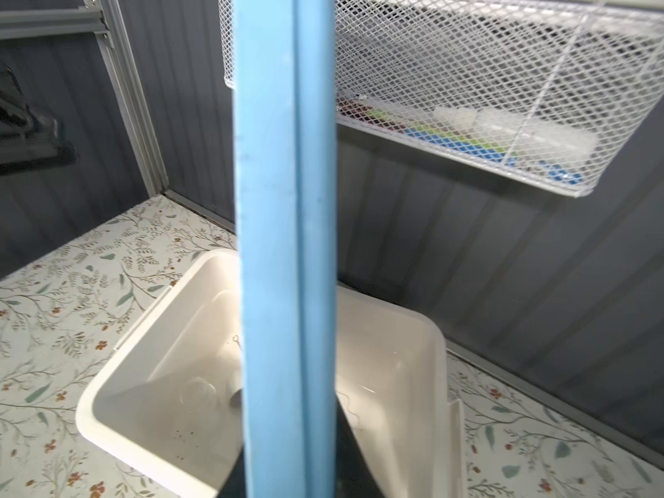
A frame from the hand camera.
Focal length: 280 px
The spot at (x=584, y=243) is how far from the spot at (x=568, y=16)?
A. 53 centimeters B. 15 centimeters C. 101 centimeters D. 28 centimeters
D
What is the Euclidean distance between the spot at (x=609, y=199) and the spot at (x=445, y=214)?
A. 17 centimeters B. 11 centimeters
A
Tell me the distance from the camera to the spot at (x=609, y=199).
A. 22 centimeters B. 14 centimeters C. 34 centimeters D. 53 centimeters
C
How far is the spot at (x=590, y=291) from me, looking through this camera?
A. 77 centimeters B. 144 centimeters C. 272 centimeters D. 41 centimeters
D
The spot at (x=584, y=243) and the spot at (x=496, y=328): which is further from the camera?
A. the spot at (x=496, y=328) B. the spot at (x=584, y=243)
A
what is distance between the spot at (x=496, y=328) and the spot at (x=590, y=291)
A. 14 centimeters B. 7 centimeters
A
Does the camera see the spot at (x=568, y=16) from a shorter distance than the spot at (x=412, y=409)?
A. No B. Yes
B
